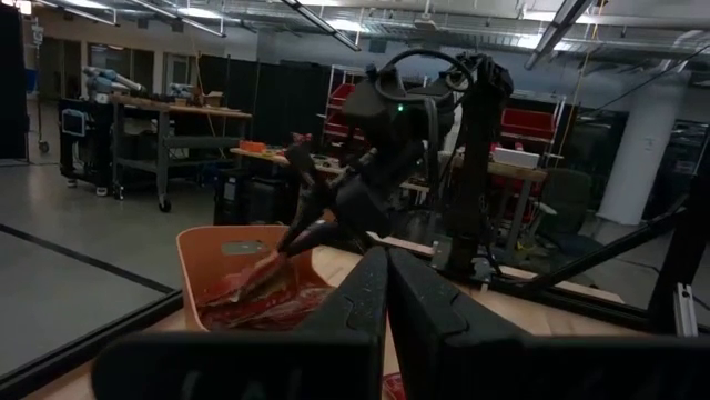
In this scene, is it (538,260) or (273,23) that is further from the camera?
(273,23)

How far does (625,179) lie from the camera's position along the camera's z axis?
4264 millimetres

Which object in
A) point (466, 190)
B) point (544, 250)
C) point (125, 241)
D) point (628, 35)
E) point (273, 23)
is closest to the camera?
point (466, 190)

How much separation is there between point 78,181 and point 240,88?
83.14 inches

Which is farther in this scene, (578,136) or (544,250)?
(578,136)

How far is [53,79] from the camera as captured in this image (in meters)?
4.719

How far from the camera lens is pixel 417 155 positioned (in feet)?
1.422

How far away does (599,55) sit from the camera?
4279 millimetres

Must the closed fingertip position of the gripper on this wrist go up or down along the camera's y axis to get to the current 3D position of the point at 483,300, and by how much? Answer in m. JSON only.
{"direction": "down", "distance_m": 0.167}

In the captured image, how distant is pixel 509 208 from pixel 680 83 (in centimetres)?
306.3

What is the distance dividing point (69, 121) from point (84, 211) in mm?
1150

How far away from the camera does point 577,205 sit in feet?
10.557

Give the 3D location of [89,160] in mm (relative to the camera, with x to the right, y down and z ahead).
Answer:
(-2622, -416, 3475)

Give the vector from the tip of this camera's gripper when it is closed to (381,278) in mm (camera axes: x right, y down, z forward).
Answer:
(-5, -2, -27)

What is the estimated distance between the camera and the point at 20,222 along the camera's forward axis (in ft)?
8.453

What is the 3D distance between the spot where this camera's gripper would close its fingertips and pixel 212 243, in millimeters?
432

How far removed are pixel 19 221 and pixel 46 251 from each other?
641 millimetres

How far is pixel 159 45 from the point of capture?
4832 millimetres

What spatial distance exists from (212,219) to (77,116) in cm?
172.7

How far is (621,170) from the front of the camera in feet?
14.060

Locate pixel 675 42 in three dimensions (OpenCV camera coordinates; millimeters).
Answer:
(3457, -1742, 3871)

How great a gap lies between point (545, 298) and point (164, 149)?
351.0 centimetres

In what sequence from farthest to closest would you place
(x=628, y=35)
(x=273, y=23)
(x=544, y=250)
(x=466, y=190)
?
1. (x=273, y=23)
2. (x=628, y=35)
3. (x=544, y=250)
4. (x=466, y=190)

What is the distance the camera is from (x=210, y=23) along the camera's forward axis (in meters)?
4.882

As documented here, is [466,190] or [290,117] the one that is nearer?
[466,190]

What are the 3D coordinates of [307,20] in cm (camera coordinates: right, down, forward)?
(-65.1, -239.7, 469.7)

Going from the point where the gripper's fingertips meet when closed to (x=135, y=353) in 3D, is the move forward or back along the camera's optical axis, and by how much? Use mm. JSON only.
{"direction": "back", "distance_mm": 76}
